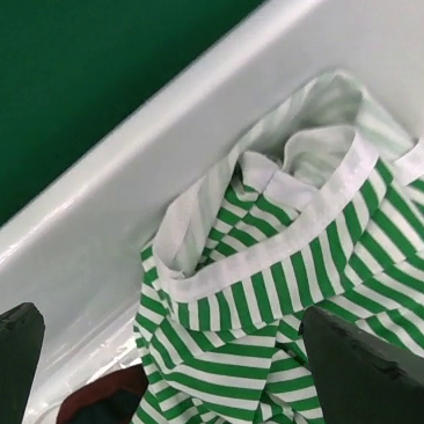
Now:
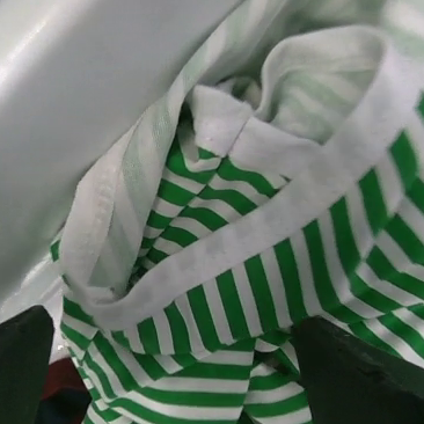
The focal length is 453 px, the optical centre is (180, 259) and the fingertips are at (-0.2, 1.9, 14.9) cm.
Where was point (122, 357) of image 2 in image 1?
[180, 335]
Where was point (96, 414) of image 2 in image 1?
[148, 403]
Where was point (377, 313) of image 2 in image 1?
[365, 313]
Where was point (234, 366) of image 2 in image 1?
[261, 347]
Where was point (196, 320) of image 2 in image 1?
[237, 306]
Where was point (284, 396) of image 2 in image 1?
[296, 376]
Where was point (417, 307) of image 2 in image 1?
[393, 313]
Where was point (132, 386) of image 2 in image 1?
[187, 356]
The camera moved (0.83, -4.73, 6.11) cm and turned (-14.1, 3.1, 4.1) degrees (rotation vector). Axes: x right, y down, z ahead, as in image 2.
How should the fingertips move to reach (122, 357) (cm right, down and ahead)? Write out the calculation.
Same point in image 1: (180, 335)
Lens distortion: small
With the camera's turn undone = (180, 335) rotated by (14.1, -3.1, -4.1) degrees = (157, 224)
Shift in y = 224 − 357 = -133 px
Pixels from centre = 224 − 259 = -35 px
Depth = (focal length × move down − pixels from centre × move ahead) ÷ shift = (453 × (-4.73) − (-35) × 6.11) ÷ (-133) = (-2142.69 − (-213.85)) ÷ (-133) = -1928.84 ÷ (-133) = 14.5 cm
Right of the camera = (x − centre x) × depth ÷ focal length = (122 − 180) × 14.5 ÷ 453 = -1.9 cm
Down from the camera = (y − centre y) × depth ÷ focal length = (357 − 259) × 14.5 ÷ 453 = 3.1 cm
Offset = (right, down, depth) − fingertips = (-1.9, 3.1, 14.5) − (-0.2, 1.9, 14.9) = (-1.7, 1.2, -0.4) cm
Between the fingers? yes
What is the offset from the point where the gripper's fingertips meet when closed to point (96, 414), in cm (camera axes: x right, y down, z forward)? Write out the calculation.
Same point in image 1: (148, 403)
Lens distortion: small
With the camera's turn undone = (148, 403) rotated by (14.1, -3.1, -4.1) degrees = (131, 290)
Shift in y = 290 − 414 = -124 px
Pixels from centre = 290 − 259 = 31 px
Depth = (focal length × move down − pixels from centre × move ahead) ÷ shift = (453 × (-4.73) − 31 × 6.11) ÷ (-124) = (-2142.69 − 189.41) ÷ (-124) = -2332.1 ÷ (-124) = 18.8 cm
Right of the camera = (x − centre x) × depth ÷ focal length = (96 − 180) × 18.8 ÷ 453 = -3.5 cm
Down from the camera = (y − centre y) × depth ÷ focal length = (414 − 259) × 18.8 ÷ 453 = 6.4 cm
Offset = (right, down, depth) − fingertips = (-3.5, 6.4, 18.8) − (-0.2, 1.9, 14.9) = (-3.3, 4.5, 3.9) cm
Between the fingers? no
